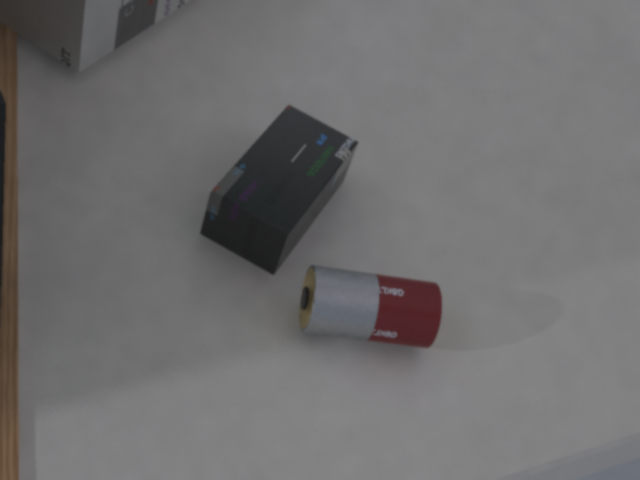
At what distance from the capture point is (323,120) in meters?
0.46

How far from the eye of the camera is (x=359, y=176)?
1.455ft

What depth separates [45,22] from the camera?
16.87 inches

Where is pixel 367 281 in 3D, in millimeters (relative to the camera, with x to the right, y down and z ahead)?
(18, 16, 369)

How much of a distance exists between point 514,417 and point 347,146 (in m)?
0.13

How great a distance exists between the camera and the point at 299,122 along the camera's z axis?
417mm

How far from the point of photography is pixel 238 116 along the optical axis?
449mm

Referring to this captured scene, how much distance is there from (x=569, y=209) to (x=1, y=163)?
0.29 m

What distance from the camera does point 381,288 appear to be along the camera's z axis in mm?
368

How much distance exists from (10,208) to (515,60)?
28.8 centimetres

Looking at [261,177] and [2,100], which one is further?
[261,177]

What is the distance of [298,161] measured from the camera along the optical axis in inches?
15.78

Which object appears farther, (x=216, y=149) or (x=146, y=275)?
(x=216, y=149)

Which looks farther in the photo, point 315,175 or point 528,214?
point 528,214

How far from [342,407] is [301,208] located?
79 mm

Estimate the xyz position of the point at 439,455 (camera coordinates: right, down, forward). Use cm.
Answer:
(4.4, 7.9, 35.8)

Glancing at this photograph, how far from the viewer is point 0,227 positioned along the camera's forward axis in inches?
11.03
